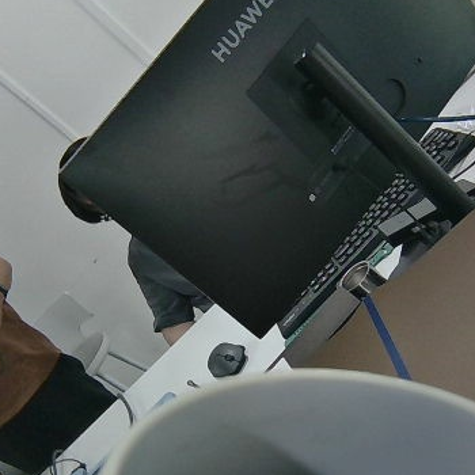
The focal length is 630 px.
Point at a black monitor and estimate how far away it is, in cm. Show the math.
Pixel: (225, 160)
Endpoints: (188, 21), (388, 183)
Span in the image = √((388 − 188)² + (183 − 21)²) = 257 px
Actual span ≈ 31.6 cm
Depth = focal length × actual span ÷ span in the image = 630 × 31.6 ÷ 257 = 77.5 cm
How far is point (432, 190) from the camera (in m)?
0.736
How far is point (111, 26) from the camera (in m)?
2.328
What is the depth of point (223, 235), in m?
0.749
